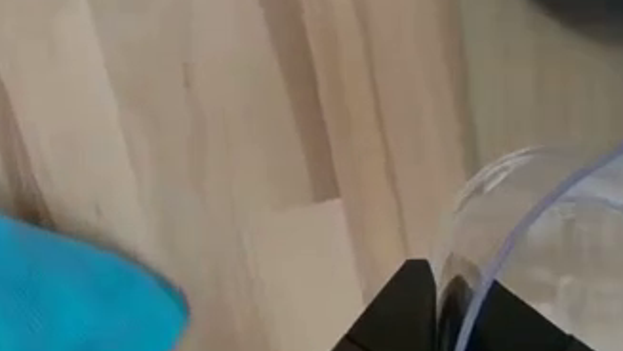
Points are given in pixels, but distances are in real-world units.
The segment joining point (0, 275) and point (180, 79) has a length of 112 mm.
Along the camera's viewing axis, point (381, 313) is 82 mm out.
Point (530, 58) lies at roughly 299 mm from the camera.
Of point (107, 65) and point (420, 281), the one sitting further away is point (107, 65).
By my estimate, point (456, 16) is 295 mm from the camera.
